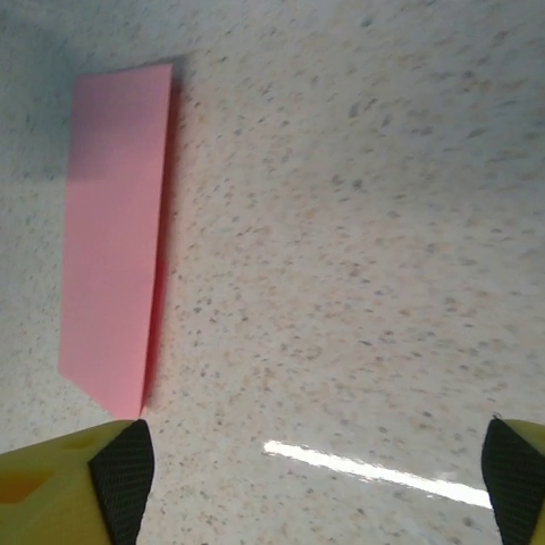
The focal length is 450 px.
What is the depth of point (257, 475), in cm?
22.5
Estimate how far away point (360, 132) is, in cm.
19.0
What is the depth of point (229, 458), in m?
0.233
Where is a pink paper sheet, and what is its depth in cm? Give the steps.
Location: (120, 108)
Edge pixels: (99, 402), (123, 72)
Span in the image = √((123 - 99)² + (402 - 72)²) = 331 px
Real span ≈ 20.4 cm
Distance = focal length × real span / span in the image = 450 × 20.4 / 331 = 27.7 cm
